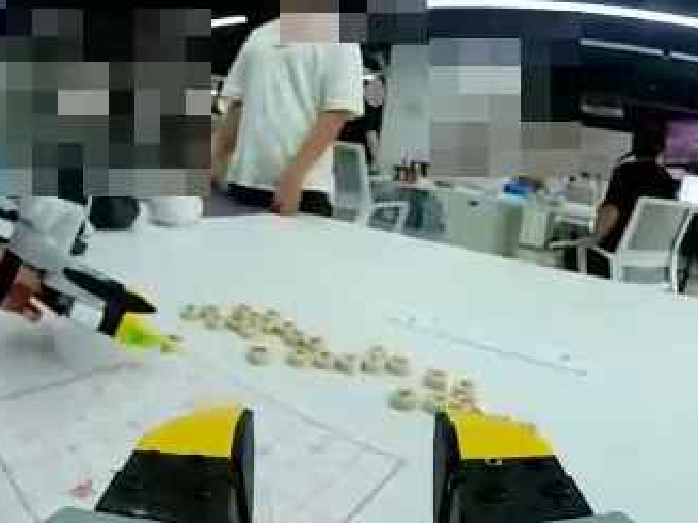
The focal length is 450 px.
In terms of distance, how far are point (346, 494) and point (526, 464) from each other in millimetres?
255

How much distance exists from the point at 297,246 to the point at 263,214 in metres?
0.374

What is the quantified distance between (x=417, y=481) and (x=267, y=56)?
4.654 ft

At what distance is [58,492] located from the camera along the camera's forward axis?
23.1cm

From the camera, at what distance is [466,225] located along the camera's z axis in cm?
341.0

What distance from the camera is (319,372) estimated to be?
1.569 ft

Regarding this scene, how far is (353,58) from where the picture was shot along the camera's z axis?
53.03 inches

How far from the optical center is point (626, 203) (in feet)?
6.409

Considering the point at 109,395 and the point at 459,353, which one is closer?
the point at 109,395

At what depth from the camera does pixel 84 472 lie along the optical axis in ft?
0.850

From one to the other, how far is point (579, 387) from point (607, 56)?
572.0 cm

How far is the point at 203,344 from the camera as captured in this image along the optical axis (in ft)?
1.620

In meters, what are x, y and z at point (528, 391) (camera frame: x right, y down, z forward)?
(0.201, 0.153, 0.469)

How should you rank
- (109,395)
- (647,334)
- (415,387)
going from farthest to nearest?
(647,334)
(415,387)
(109,395)

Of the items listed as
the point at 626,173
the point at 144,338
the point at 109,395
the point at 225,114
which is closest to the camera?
the point at 109,395

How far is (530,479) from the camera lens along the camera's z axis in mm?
78

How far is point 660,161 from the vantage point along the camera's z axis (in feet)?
6.753

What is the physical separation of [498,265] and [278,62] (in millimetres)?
960

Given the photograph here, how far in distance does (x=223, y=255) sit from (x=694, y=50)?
5.496 m

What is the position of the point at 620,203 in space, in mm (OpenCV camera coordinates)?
(1382, -251, 1981)

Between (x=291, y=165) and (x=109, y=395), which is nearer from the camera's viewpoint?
(x=109, y=395)

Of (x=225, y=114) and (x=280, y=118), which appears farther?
(x=225, y=114)

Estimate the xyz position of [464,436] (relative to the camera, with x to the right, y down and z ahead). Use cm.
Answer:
(2.7, 4.2, 9.8)
